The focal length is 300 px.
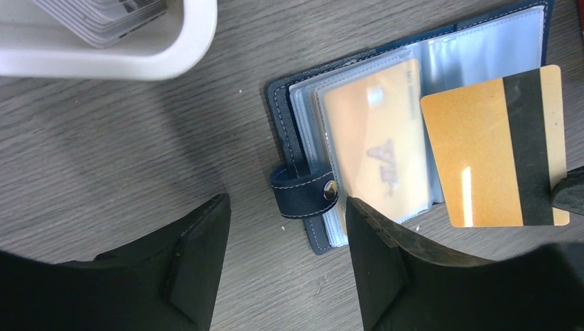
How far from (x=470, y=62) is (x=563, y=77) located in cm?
9.3

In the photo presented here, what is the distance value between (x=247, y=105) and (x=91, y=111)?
0.211 feet

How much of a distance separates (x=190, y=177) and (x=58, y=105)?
0.193 ft

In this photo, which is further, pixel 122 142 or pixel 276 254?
pixel 276 254

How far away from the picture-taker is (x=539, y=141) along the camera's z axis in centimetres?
13.5

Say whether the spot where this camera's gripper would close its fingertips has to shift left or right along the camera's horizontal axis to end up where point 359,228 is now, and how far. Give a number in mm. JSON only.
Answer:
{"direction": "right", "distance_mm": 31}

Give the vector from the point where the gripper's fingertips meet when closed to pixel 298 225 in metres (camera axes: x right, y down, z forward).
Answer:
(0.007, 0.015, 0.021)

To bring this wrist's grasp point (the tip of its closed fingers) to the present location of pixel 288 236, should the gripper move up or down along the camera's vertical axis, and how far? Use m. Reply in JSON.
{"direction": "down", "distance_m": 0.022}

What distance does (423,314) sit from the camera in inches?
2.53

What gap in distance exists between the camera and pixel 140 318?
64 mm

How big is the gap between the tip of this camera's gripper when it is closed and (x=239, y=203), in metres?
0.025

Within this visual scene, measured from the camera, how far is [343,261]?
19.1 centimetres

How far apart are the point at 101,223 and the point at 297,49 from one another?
0.398 ft

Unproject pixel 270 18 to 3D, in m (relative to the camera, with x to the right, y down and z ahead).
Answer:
(-0.009, -0.064, 0.128)

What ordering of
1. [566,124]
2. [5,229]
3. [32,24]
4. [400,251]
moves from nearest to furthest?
[400,251] < [32,24] < [5,229] < [566,124]

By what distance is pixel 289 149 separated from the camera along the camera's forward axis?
146 millimetres

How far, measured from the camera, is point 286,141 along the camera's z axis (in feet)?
0.472

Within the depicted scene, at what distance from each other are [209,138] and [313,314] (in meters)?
0.139

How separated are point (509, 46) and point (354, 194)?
110 millimetres

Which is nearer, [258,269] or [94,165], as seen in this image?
[94,165]

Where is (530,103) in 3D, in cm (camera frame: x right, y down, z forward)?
(10.5, -2.8, 13.0)

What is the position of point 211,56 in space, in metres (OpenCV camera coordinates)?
(-0.034, -0.047, 0.126)

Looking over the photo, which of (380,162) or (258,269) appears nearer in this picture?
(380,162)

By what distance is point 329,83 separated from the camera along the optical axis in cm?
12.8

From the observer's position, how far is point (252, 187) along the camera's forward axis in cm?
15.3

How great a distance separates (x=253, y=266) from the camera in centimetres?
17.1

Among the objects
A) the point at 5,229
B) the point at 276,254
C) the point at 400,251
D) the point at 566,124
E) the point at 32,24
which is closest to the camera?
the point at 400,251
